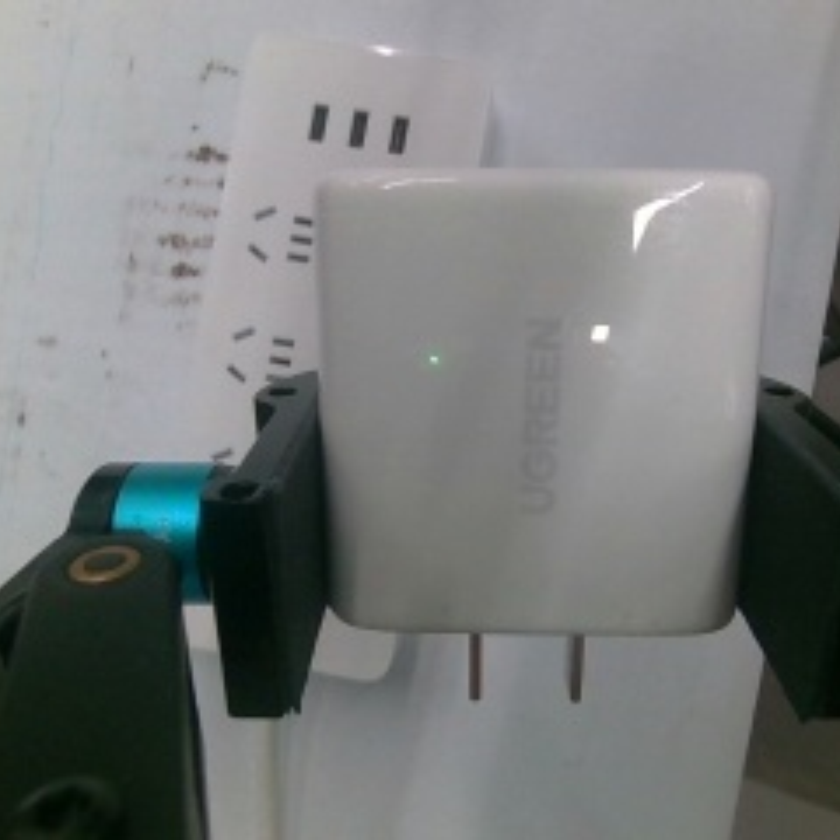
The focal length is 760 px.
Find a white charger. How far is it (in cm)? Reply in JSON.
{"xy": [544, 295], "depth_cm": 8.3}
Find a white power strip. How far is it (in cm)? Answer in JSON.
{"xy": [344, 106], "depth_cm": 25.6}
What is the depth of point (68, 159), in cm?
29.3
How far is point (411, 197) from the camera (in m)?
0.082
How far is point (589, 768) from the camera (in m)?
0.273
